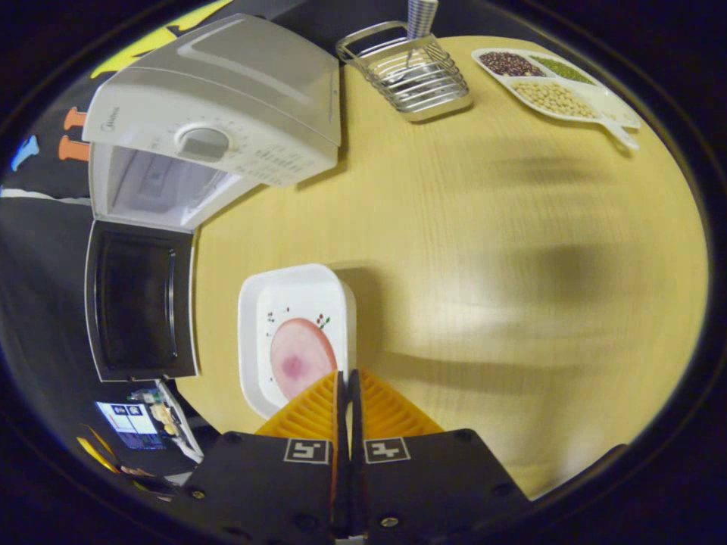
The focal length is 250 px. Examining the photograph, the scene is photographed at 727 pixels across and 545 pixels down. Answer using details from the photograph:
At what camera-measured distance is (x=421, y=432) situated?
7.6cm

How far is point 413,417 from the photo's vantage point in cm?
8.8

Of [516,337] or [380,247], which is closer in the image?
[516,337]

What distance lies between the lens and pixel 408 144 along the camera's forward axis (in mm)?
176

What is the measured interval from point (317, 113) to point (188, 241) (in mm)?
378

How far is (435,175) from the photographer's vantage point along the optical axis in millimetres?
164

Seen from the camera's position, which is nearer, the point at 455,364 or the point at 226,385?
the point at 455,364

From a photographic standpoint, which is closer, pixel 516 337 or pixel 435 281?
pixel 516 337

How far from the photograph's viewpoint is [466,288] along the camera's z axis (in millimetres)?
148

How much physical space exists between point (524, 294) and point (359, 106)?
0.253 meters

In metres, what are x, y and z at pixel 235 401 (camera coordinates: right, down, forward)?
(-0.198, 0.234, 0.297)

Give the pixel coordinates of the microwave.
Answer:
(232, 91)

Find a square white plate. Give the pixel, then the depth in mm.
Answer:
(296, 299), 190 mm

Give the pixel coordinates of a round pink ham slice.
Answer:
[302,360]

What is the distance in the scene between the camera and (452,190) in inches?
6.16

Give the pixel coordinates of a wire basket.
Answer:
(410, 73)

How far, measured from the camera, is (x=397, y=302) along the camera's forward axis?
17.4cm

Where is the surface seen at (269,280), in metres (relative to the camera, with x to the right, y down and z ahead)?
(-0.079, 0.008, 0.197)

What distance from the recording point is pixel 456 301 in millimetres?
151

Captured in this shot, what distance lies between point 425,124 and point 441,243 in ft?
0.391

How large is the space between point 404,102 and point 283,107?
0.312 ft
